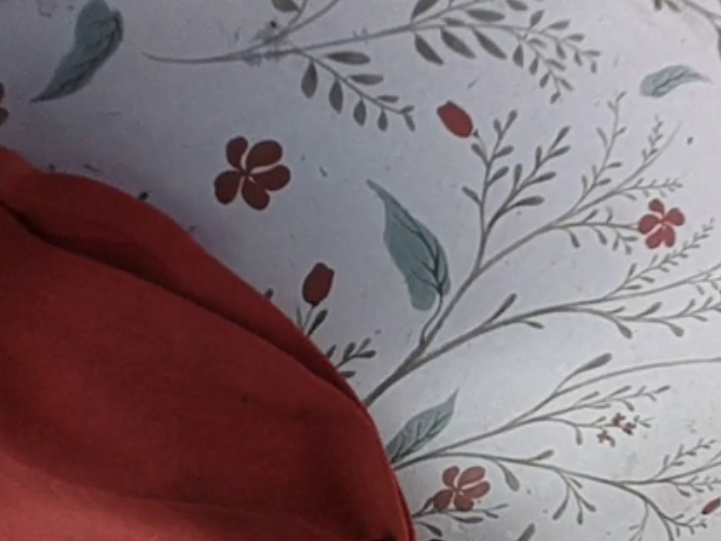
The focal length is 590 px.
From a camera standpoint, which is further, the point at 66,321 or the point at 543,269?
the point at 543,269

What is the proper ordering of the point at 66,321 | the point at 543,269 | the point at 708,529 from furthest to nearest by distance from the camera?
1. the point at 708,529
2. the point at 543,269
3. the point at 66,321

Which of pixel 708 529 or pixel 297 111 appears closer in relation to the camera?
pixel 297 111

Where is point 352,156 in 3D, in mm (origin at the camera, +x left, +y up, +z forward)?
(2, 25, 131)

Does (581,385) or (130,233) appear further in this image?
(581,385)

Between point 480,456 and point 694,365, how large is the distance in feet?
0.22

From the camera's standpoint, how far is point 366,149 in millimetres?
131

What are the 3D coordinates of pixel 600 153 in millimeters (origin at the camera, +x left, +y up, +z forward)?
(-59, 29, 137)

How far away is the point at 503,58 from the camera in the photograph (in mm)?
130

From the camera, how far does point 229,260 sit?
0.13 m

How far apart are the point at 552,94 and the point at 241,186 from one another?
0.08m

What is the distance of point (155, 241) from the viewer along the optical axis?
124 millimetres

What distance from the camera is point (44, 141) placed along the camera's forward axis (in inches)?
4.80

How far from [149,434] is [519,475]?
9.5 cm

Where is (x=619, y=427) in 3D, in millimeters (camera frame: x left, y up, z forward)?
(-72, -44, 150)

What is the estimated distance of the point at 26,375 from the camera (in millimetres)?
119

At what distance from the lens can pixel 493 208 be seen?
0.14 meters

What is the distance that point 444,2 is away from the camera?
127 millimetres

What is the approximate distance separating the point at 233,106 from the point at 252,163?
14mm

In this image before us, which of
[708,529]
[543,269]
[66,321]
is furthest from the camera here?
[708,529]

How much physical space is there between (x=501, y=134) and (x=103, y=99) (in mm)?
93

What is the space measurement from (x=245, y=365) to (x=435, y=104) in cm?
7.2

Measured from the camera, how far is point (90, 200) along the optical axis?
0.399 feet
